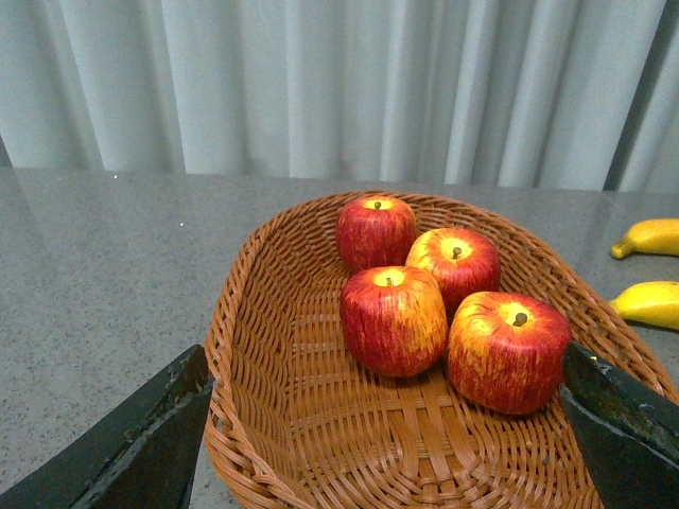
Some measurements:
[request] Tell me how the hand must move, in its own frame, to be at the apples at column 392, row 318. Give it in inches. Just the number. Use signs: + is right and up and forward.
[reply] (+0.9, -3.3, +4.7)
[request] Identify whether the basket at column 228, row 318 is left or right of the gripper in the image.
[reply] left
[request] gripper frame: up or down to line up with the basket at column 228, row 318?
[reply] down
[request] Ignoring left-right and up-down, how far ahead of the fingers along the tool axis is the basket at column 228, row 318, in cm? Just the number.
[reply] 11.7
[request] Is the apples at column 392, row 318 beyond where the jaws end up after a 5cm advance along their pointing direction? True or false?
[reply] True.
